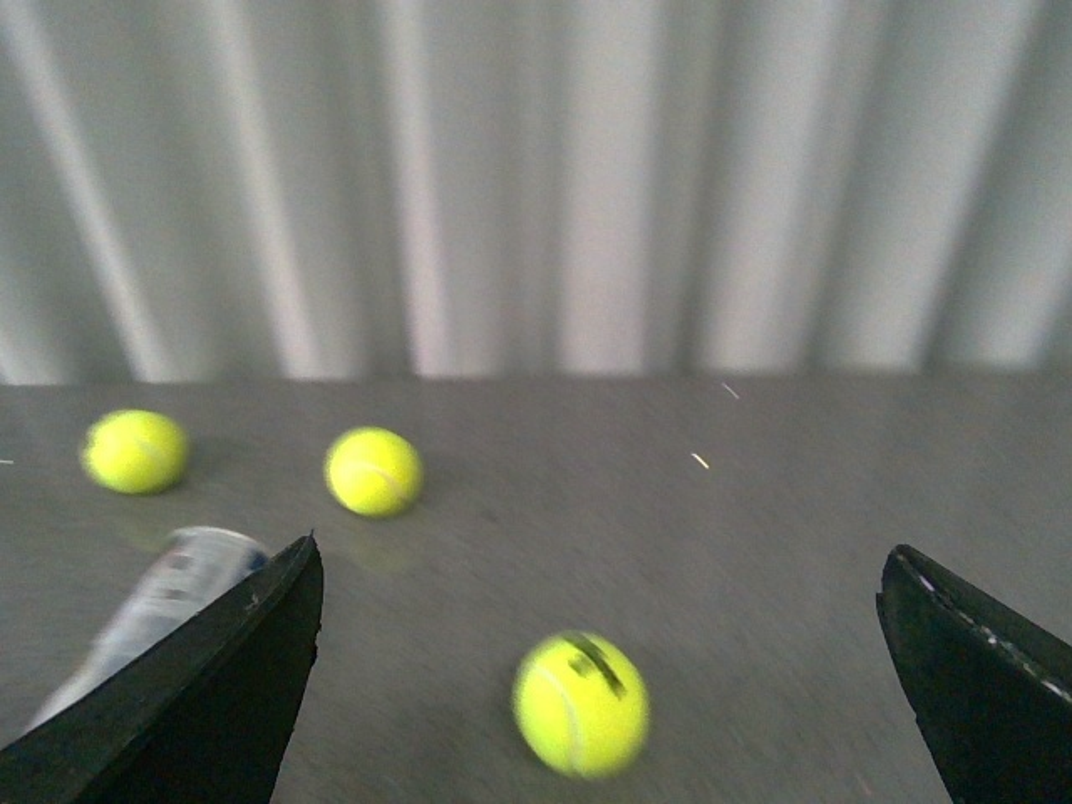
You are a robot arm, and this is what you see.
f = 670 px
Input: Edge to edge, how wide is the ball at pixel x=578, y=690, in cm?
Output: 7.3 centimetres
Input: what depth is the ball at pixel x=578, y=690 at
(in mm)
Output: 325 millimetres
